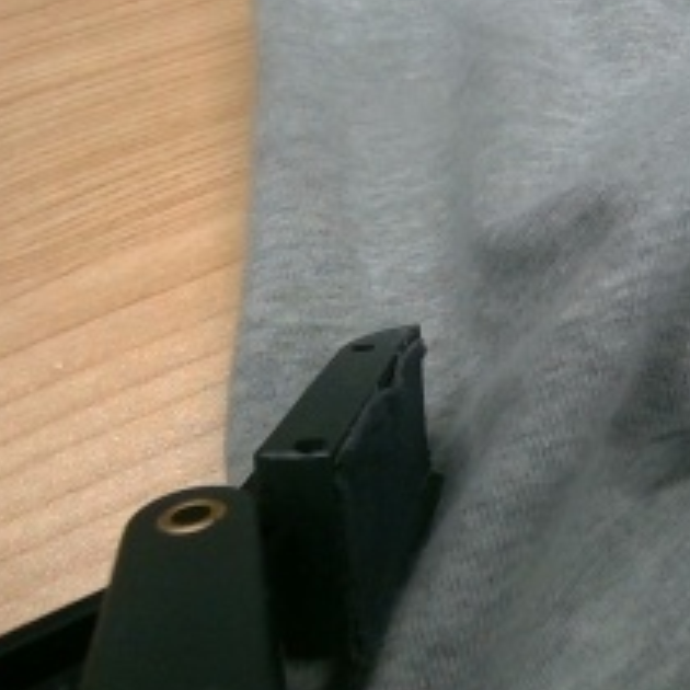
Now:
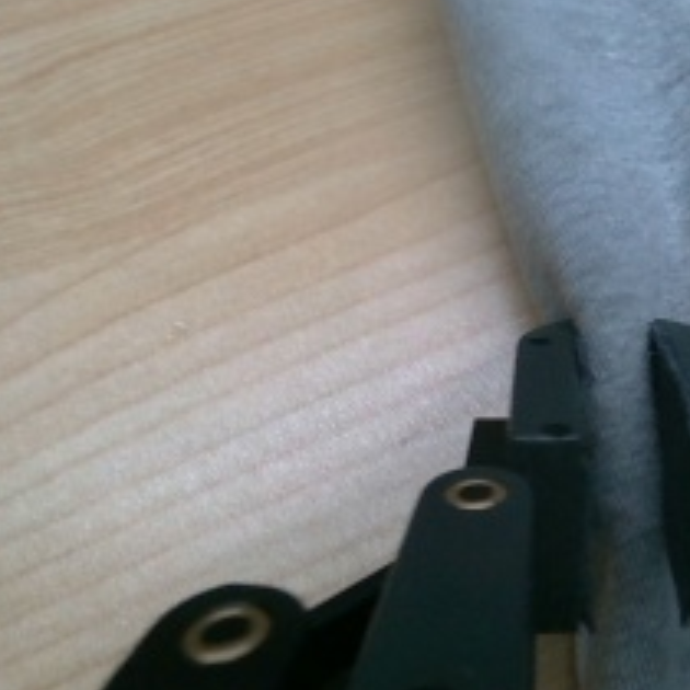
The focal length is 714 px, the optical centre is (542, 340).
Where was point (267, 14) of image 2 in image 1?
[187, 62]
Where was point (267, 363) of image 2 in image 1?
[142, 403]
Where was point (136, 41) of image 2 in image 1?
[55, 90]
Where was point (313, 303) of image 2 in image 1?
[197, 342]
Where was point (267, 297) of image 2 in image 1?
[151, 336]
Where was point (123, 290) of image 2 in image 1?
[6, 332]
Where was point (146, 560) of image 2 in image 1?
out of view
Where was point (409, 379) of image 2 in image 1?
hidden
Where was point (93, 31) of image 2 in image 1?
[15, 82]
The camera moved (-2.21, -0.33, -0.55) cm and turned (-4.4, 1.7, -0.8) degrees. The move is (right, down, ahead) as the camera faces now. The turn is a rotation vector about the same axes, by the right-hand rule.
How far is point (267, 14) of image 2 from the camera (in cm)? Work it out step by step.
Same point in image 1: (187, 62)
Lens distortion: small
Corrected for the turn = (187, 62) rotated by (4.4, -1.7, 0.8) degrees = (152, -14)
Parallax in x = 152 - 267 = -115 px
Pixels from centre = 152 - 542 = -390 px
Depth = (focal length * move right - pixels from centre * move ahead) / parallax = (714 * (-2.21) - (-390) * (-0.55)) / (-115) = (-1577.94 - 214.5) / (-115) = -1792.44 / (-115) = 15.6 cm
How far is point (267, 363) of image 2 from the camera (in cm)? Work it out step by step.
Same point in image 1: (142, 403)
Lens distortion: small
Corrected for the turn = (142, 403) rotated by (4.4, -1.7, 0.8) degrees = (115, 343)
Parallax in x = 115 - 267 = -152 px
Pixels from centre = 115 - 542 = -427 px
Depth = (focal length * move right - pixels from centre * move ahead) / parallax = (714 * (-2.21) - (-427) * (-0.55)) / (-152) = (-1577.94 - 234.85) / (-152) = -1812.79 / (-152) = 11.9 cm
